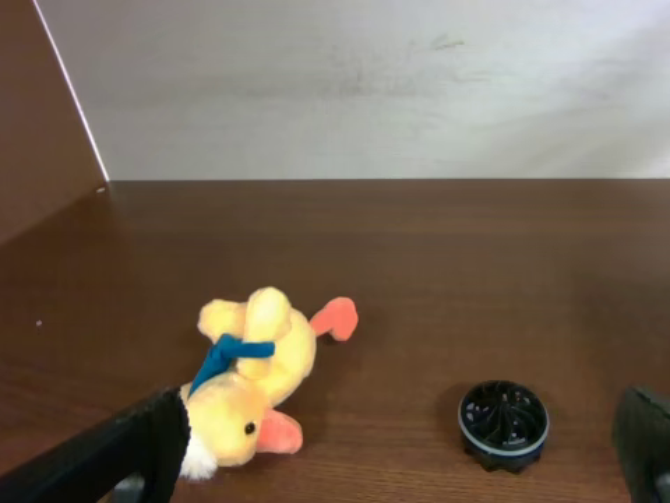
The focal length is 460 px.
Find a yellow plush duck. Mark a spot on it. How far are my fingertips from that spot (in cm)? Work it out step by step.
Where the fingertips would meet: at (399, 413), depth ≈ 9.5 cm
Yellow plush duck: at (260, 333), depth ≈ 27.6 cm
Ahead = object depth − fingertip depth = 27.6 − 9.5 = 18.1 cm
Right of the fingertips ≈ -8.7 cm
Down from the fingertips ≈ 1.5 cm
Distance = √(ahead² + right² + down²) = √(18.1² + (-8.7)² + 1.5²) = 20.1 cm
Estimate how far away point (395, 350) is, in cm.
35.0
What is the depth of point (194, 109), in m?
0.620
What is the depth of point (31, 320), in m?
0.406
